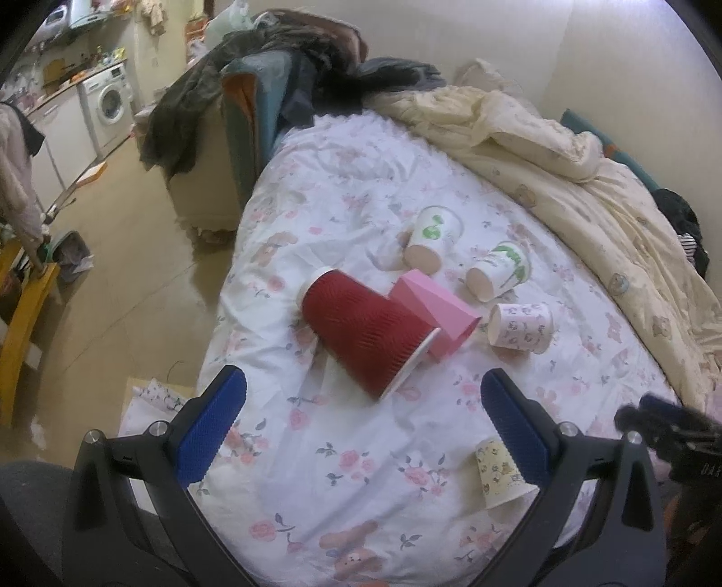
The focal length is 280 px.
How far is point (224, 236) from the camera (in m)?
0.971
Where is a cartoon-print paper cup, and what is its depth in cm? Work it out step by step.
Position in the image: (440, 227)
Edges: (413, 230), (451, 248)
Span in the image = √((451 − 413)² + (248 − 230)²) = 42 px
Actual span ≈ 5.6 cm
Depth = focal length × actual span ÷ span in the image = 280 × 5.6 ÷ 42 = 37.3 cm
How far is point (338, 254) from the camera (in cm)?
34.6
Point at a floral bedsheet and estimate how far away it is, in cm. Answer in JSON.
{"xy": [324, 486], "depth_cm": 19.1}
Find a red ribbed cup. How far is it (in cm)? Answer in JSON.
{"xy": [374, 337], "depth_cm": 22.8}
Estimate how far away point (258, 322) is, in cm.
26.1
